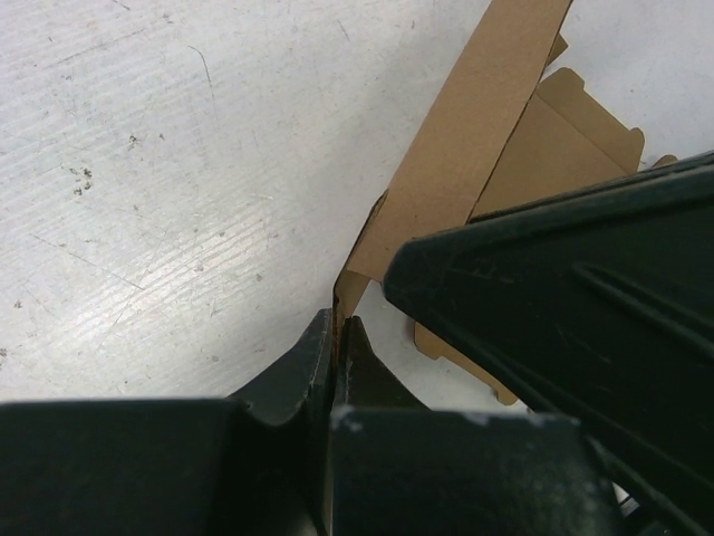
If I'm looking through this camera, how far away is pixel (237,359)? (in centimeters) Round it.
approximately 19 centimeters
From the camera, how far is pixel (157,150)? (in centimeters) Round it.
approximately 19 centimeters
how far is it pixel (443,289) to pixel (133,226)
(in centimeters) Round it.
approximately 15 centimeters
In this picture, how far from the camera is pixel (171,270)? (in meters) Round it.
approximately 0.19 meters
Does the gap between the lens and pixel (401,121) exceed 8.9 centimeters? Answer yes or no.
yes
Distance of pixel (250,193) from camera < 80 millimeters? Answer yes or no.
no
